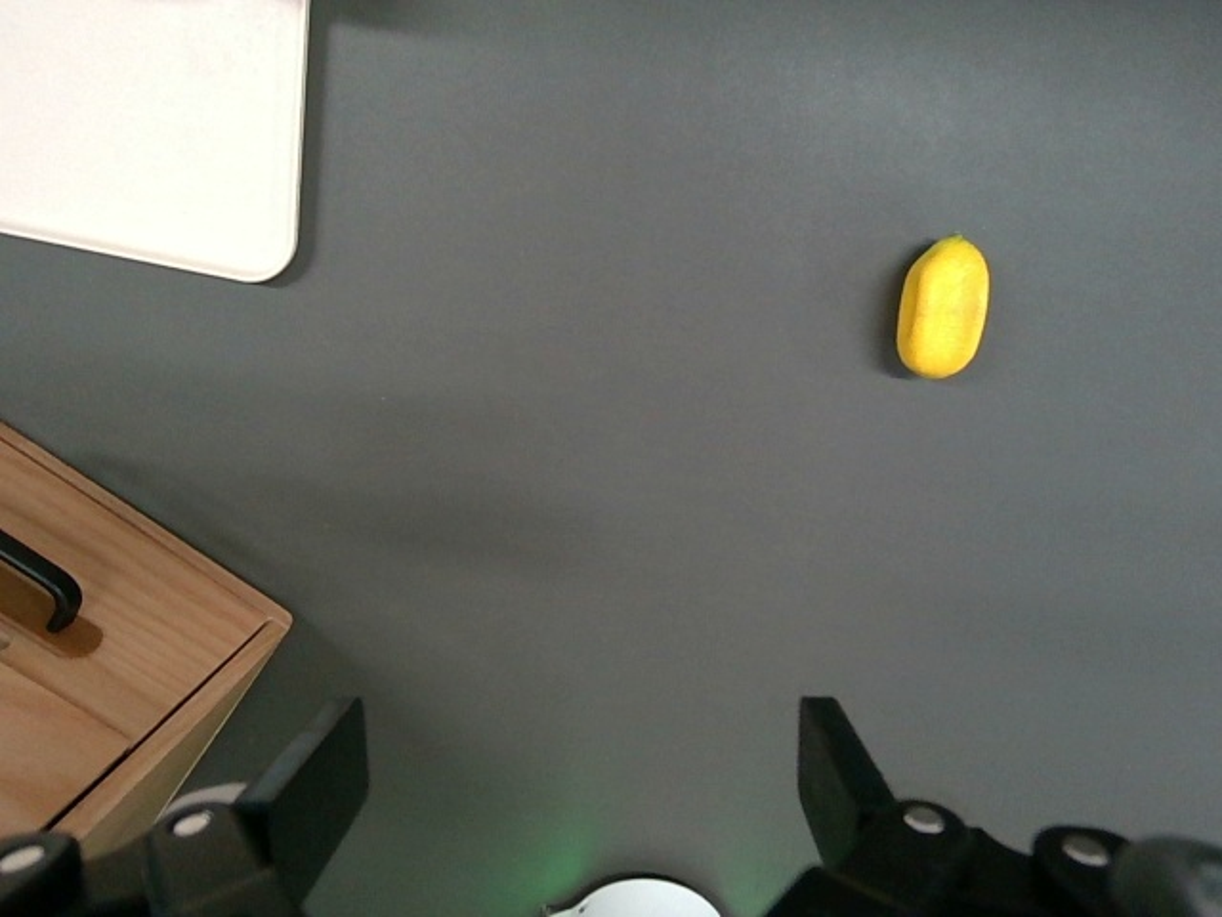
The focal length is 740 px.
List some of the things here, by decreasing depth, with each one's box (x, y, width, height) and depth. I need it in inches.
white tray: [0, 0, 309, 283], 18.4 in
yellow toy fruit: [897, 235, 92, 143], 17.0 in
wooden drawer box: [0, 424, 290, 430], 16.3 in

